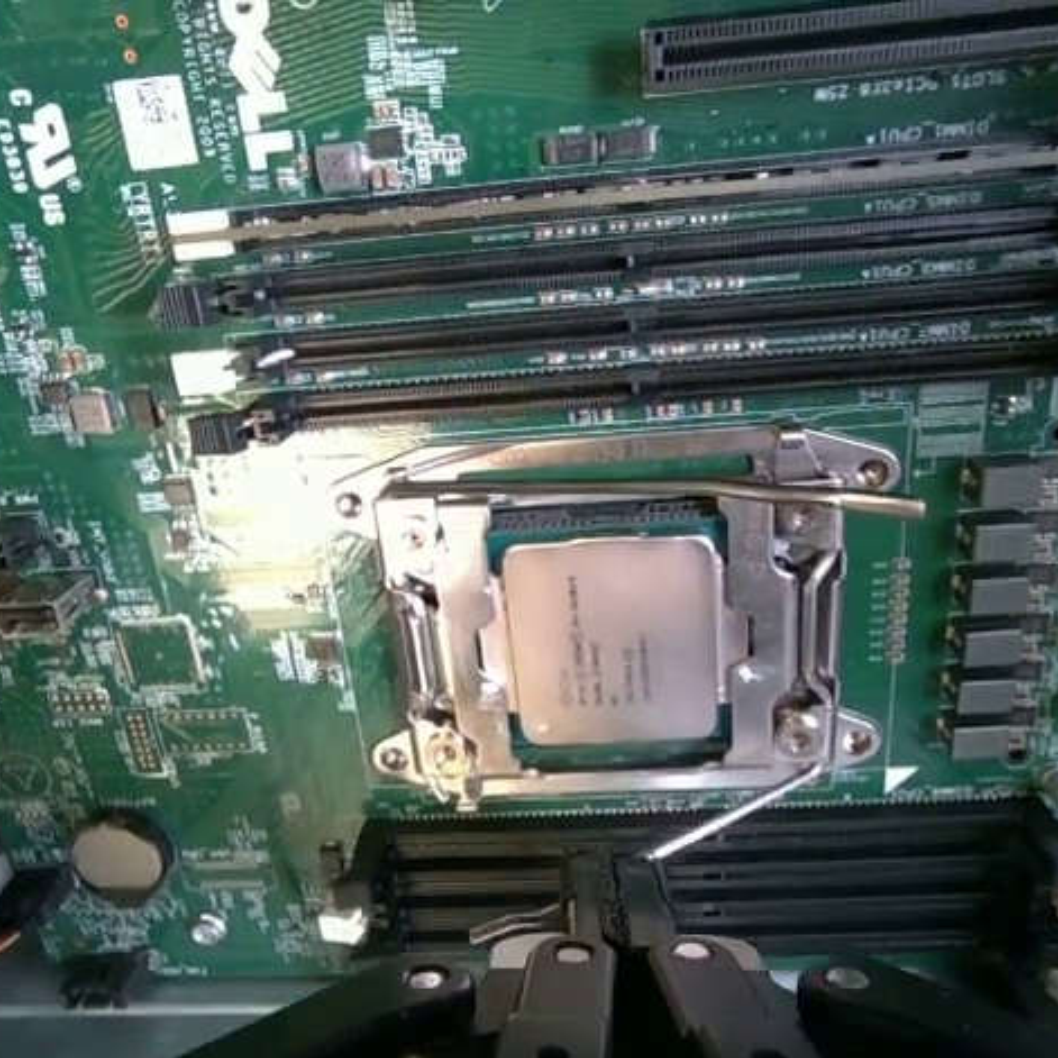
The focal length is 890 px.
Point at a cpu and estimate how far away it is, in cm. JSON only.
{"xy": [607, 645], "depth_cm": 16.5}
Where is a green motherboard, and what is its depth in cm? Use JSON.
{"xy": [113, 448], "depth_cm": 16.5}
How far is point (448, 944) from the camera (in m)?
0.201
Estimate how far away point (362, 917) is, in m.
0.182
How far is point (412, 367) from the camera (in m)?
0.153
